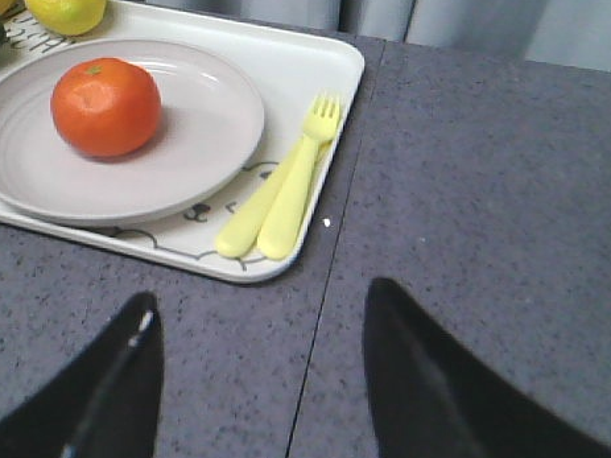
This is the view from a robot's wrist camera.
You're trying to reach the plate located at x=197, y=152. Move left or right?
left
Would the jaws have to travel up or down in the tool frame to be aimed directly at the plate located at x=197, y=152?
down
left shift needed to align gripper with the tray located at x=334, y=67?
no
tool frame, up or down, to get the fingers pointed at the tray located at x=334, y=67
down
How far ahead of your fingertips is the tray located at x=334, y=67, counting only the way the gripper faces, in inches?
around 16.9 in
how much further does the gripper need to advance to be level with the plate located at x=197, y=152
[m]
around 0.327 m
